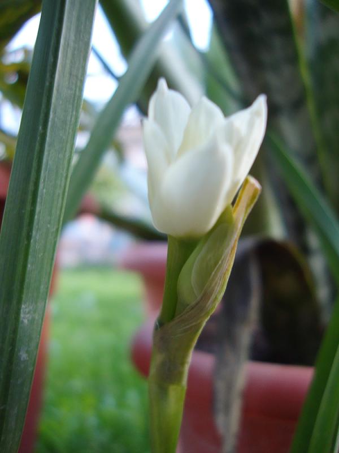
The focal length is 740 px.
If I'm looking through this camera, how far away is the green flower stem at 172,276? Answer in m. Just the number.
0.114
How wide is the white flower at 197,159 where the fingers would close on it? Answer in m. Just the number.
0.020
